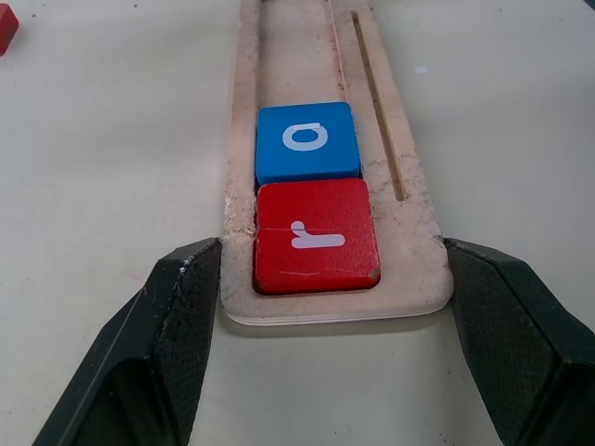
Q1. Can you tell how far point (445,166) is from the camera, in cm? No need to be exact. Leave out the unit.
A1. 12

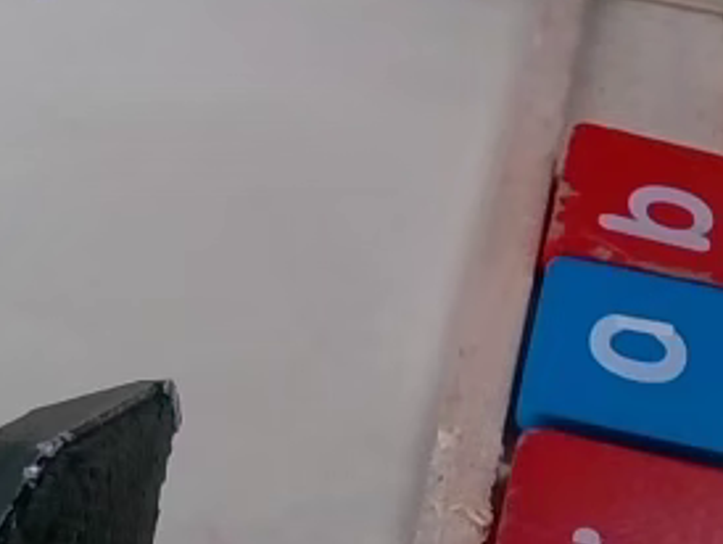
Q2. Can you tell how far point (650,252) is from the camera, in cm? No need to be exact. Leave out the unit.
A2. 16

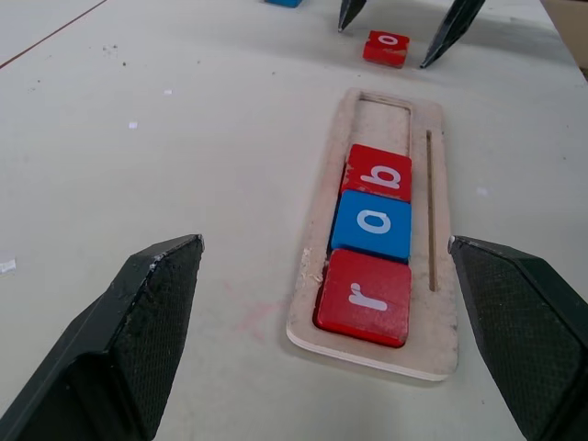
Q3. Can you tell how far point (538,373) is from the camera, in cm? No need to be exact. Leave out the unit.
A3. 7

